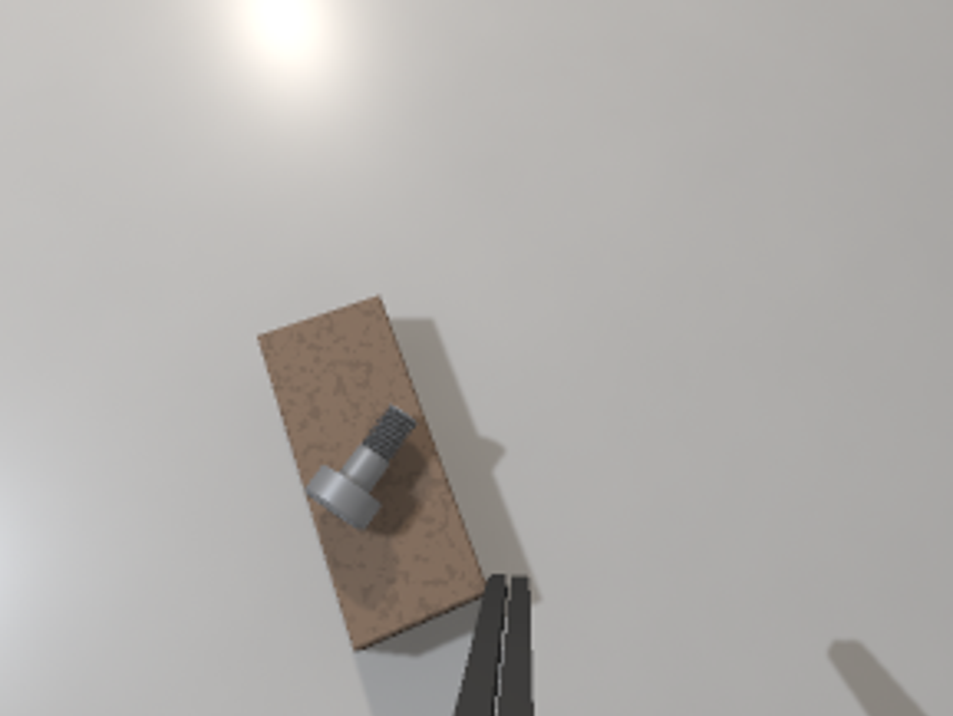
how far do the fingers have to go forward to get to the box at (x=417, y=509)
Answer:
~85 mm
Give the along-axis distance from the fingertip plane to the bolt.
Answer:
~79 mm
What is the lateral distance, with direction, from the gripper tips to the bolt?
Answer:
Left by 45 mm
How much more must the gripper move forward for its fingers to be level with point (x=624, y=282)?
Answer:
~161 mm
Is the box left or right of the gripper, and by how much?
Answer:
Left by 33 mm
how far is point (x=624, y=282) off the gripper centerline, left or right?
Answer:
Right by 28 mm
